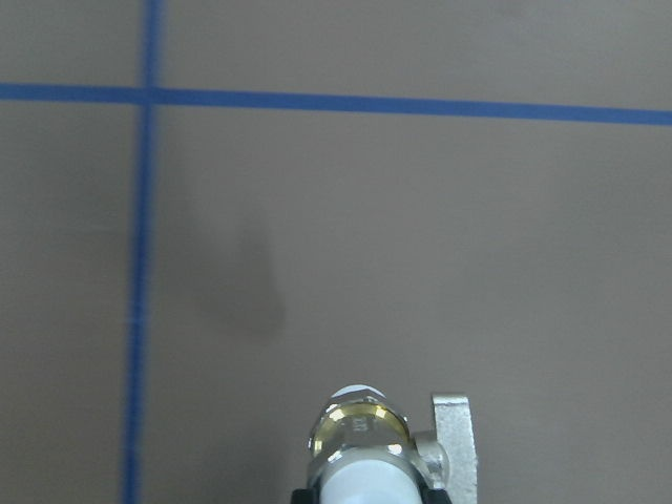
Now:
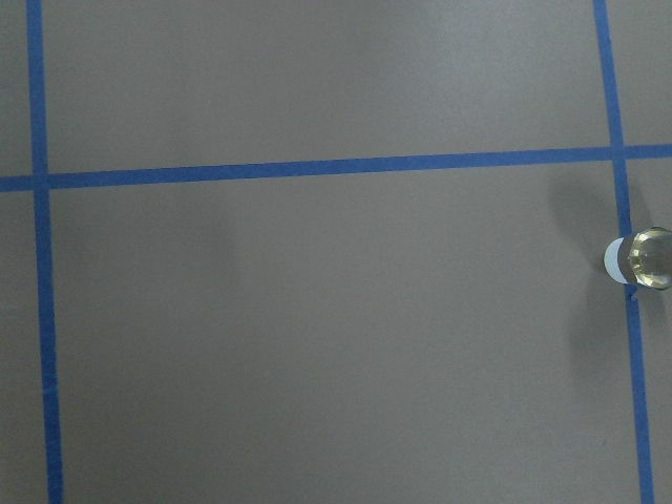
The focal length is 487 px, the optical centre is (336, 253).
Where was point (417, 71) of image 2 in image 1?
[602, 18]
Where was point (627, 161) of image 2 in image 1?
out of view
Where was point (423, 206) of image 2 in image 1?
[598, 162]
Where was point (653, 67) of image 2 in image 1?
out of view
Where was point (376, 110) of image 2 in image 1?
[558, 56]
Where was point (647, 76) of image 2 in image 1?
out of view
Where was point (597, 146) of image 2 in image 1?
out of view
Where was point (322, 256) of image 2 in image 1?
[492, 208]
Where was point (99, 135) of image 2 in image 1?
[268, 60]
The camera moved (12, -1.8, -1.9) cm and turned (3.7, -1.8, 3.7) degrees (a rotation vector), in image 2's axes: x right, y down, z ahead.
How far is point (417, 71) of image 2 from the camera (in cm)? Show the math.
In image 1: (602, 18)
Lens distortion: small
Without the rotation = (602, 18) rotated by (-3.7, 1.8, -3.7) degrees = (599, 35)
Parallax in x = 599 - 417 = 182 px
Pixels from centre = 599 - 336 = 263 px
Depth = (focal length * move right - pixels from centre * move ahead) / parallax = (487 * 12 - 263 * (-1.9)) / 182 = (5844 - (-499.7)) / 182 = 6343.7 / 182 = 34.9 cm
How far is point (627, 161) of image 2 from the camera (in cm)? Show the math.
In image 1: out of view, so can't triangulate
Estimated depth ~ 35.5 cm
